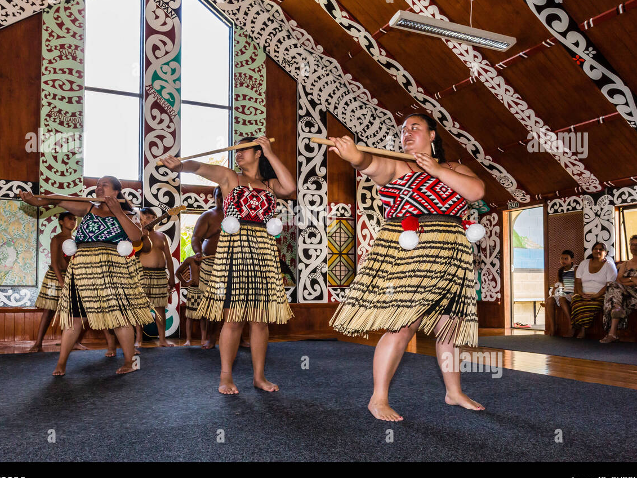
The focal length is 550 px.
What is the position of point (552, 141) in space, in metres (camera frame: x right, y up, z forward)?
(2.77, 1.16, 6.56)

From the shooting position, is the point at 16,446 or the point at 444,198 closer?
the point at 16,446

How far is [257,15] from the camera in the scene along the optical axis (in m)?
7.30

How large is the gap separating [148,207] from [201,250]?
193 centimetres

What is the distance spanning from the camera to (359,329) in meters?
2.12

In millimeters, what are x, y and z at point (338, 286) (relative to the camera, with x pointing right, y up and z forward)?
(267, -641, 7449)

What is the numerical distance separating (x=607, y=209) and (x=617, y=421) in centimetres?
527

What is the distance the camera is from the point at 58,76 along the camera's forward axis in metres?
6.15

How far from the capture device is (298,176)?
7.36 m

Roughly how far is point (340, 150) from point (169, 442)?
121 cm

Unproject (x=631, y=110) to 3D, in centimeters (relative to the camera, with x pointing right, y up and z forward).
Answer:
(318, 131, 564)

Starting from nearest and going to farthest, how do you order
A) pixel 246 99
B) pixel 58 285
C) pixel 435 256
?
1. pixel 435 256
2. pixel 58 285
3. pixel 246 99

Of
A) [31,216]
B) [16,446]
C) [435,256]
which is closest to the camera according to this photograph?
[16,446]

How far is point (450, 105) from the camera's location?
700cm

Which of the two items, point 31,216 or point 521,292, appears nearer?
point 31,216

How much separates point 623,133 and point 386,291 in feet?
16.4

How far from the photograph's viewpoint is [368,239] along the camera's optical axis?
7671mm

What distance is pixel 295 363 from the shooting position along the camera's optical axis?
4030 mm

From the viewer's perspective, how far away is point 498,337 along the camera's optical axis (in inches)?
257

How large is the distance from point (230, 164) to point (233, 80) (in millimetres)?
1169

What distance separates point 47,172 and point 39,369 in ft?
10.4

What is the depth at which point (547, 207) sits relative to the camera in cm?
759

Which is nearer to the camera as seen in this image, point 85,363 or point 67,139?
point 85,363
